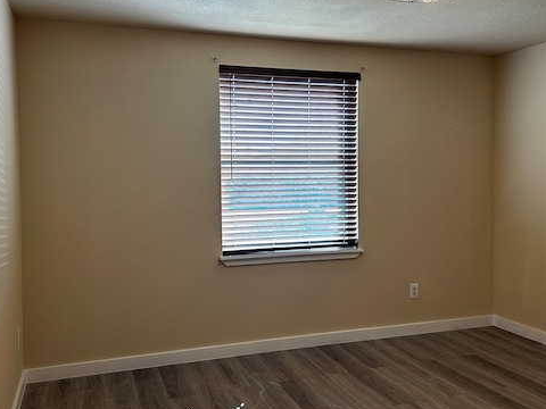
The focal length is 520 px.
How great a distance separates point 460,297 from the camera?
4630 millimetres

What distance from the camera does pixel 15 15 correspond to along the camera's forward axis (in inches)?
130

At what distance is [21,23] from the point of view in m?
3.36

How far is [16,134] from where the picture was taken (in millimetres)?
3279

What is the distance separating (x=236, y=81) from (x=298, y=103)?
0.53m

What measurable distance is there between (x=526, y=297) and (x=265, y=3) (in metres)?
3.21

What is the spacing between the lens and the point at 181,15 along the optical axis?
3322mm

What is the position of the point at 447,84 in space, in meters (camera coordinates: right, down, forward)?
(1.52, -1.04, 4.46)

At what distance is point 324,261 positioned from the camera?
4200mm

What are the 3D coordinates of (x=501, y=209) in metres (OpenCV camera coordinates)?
(2.03, 0.04, 4.59)

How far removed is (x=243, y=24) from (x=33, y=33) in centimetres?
139

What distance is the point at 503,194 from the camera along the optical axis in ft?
14.9

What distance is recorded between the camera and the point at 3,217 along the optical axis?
2.71m

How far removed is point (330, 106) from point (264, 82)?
1.91 ft

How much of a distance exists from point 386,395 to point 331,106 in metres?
2.19

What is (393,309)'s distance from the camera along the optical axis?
4.43 meters

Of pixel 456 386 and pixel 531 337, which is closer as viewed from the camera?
pixel 456 386

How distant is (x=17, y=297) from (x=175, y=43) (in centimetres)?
200

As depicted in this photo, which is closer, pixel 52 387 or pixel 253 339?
pixel 52 387

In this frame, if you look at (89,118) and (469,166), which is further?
(469,166)

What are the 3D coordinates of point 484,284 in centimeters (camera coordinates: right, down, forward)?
(191, 72, 470)
